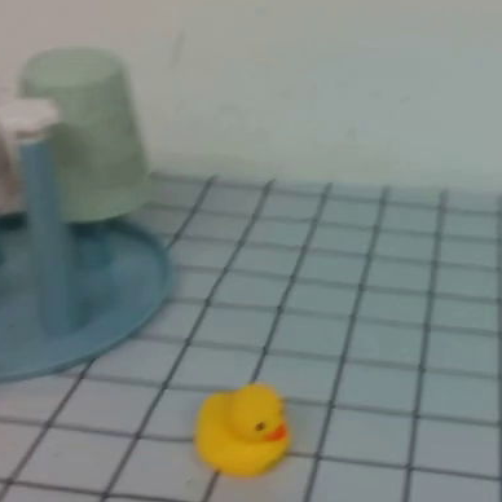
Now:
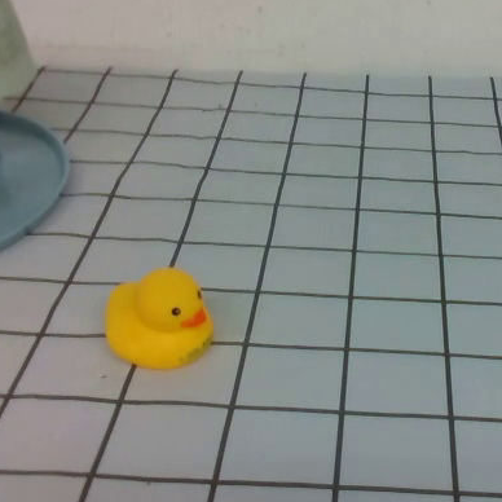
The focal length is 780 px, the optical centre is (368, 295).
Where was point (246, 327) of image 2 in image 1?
[319, 440]
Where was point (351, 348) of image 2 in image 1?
[413, 468]
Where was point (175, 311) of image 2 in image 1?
[259, 426]
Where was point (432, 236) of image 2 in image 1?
[494, 357]
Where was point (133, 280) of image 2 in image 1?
[221, 386]
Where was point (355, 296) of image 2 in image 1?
[419, 415]
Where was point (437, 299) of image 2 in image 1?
[496, 423]
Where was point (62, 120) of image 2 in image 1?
[168, 226]
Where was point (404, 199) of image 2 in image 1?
[470, 319]
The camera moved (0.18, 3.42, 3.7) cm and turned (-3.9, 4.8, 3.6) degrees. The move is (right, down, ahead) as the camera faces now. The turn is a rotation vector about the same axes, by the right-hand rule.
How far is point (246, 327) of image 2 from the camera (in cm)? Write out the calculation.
Same point in image 1: (319, 440)
Lens distortion: small
With the camera's turn undone = (319, 440) rotated by (3.9, -4.8, -3.6) degrees = (261, 391)
Disparity in y = 391 - 327 = 64 px
Pixels from centre = 391 - 295 = 96 px
Depth = (focal length * move down - pixels from centre * move ahead) / disparity = (780 * 3.42 - 96 * 3.7) / 64 = (2667.6 - 355.2) / 64 = 2312.4 / 64 = 36.1 cm
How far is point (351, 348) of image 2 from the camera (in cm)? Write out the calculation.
Same point in image 1: (413, 468)
Lens distortion: small
With the camera's turn undone = (413, 468) rotated by (3.9, -4.8, -3.6) degrees = (356, 412)
Disparity in y = 412 - 348 = 64 px
Pixels from centre = 412 - 295 = 117 px
Depth = (focal length * move down - pixels from centre * move ahead) / disparity = (780 * 3.42 - 117 * 3.7) / 64 = (2667.6 - 432.9) / 64 = 2234.7 / 64 = 34.9 cm
